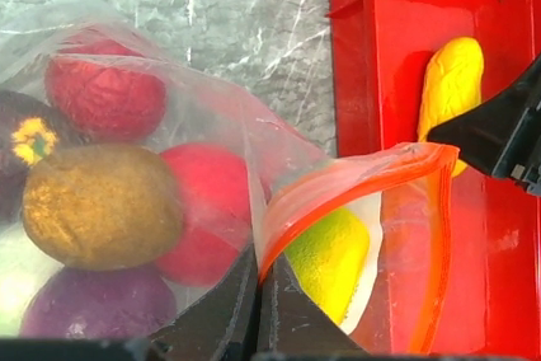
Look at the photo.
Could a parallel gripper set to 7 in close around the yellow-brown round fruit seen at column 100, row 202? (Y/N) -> Y
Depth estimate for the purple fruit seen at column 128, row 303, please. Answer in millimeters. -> Roughly 236 mm from the viewpoint.
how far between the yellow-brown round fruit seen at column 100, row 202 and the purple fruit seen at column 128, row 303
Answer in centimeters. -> The distance is about 5.1 cm.
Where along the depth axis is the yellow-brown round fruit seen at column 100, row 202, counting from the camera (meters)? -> Somewhere near 0.242 m.
